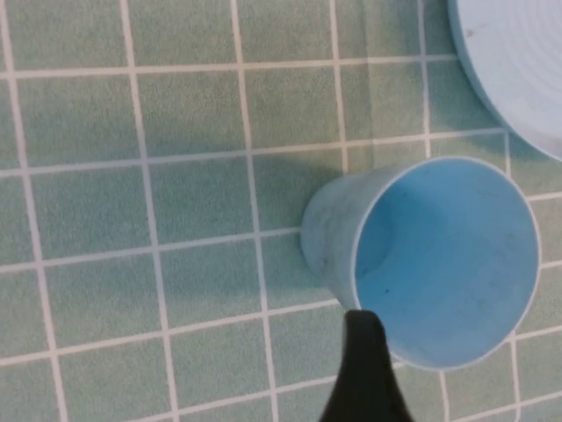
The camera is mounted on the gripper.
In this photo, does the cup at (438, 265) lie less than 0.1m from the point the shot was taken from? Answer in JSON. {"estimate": false}
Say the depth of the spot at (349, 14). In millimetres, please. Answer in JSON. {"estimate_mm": 261}
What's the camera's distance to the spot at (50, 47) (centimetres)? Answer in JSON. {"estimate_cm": 22.5}
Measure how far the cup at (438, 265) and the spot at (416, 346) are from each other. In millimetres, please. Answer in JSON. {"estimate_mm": 48}
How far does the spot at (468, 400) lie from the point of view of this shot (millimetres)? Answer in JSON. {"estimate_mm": 300}
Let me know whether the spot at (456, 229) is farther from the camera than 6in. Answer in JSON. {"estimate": true}
